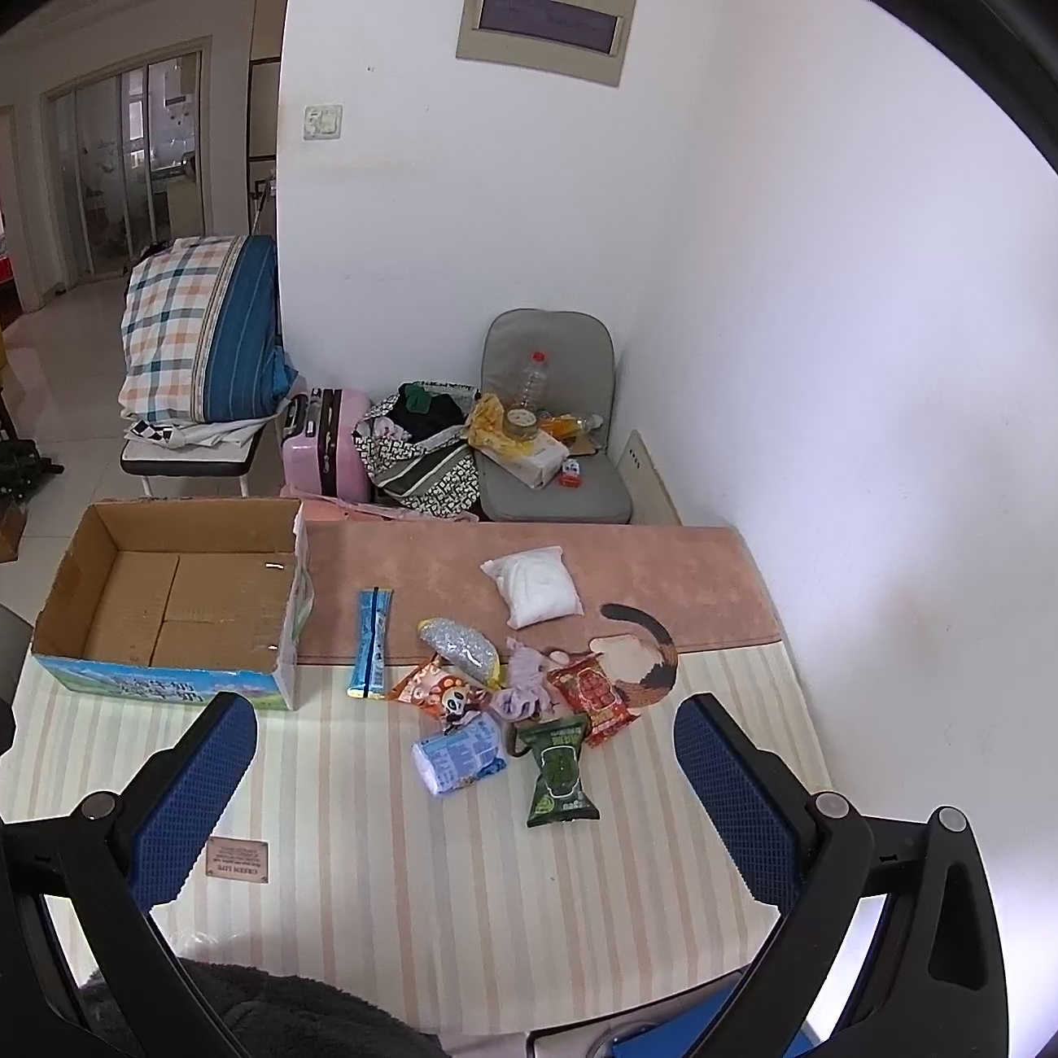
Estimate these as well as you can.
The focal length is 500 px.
Do you see an orange snack bag anywhere? (yes/no)
Yes
Give the pixel coordinates of the blue stick pack. Answer 'NOT_FOUND' if you can't see it.
(371, 642)
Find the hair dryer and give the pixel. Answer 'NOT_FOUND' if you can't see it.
NOT_FOUND
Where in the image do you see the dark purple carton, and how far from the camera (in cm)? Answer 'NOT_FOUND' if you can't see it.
NOT_FOUND
At which pixel can you see a red packet, and how far away, in cm? Answer 'NOT_FOUND' if you can't see it.
(592, 692), 59.8 centimetres
